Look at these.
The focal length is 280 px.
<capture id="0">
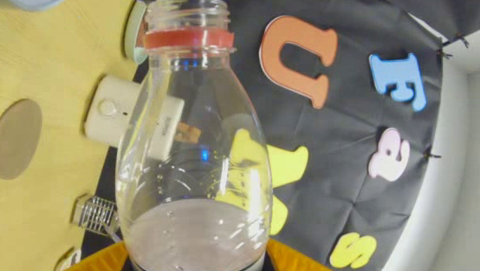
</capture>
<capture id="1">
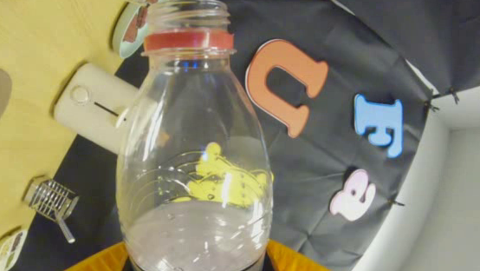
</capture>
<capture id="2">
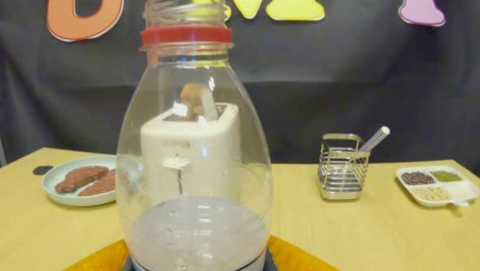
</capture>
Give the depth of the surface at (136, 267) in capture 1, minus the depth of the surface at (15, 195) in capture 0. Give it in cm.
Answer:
-16 cm.
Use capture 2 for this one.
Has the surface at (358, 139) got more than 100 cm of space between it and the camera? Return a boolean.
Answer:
False
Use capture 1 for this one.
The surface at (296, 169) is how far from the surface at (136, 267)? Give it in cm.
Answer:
About 99 cm.
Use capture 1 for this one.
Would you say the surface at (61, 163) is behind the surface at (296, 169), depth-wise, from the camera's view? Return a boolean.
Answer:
False
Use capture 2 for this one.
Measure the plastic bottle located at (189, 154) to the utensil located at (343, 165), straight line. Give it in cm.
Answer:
About 41 cm.
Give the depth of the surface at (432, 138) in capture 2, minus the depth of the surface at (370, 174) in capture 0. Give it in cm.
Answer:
-48 cm.
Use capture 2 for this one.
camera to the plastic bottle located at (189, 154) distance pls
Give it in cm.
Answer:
About 9 cm.
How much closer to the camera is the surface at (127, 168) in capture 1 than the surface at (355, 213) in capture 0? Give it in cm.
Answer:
102 cm.
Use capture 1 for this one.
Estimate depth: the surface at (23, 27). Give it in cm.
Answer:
About 23 cm.
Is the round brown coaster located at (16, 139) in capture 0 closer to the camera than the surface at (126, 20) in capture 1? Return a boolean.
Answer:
True
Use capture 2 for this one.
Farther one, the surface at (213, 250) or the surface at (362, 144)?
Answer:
The surface at (362, 144).
